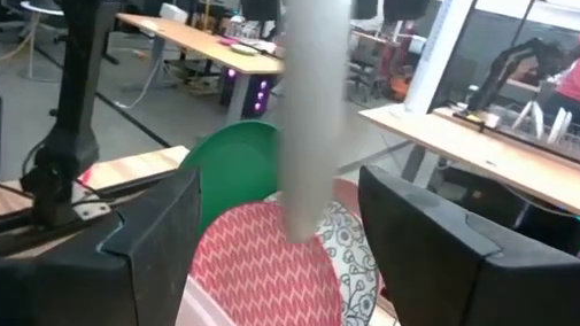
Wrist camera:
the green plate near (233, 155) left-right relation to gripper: left
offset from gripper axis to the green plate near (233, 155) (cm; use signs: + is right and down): [-4, 18]
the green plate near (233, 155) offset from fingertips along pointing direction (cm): 37
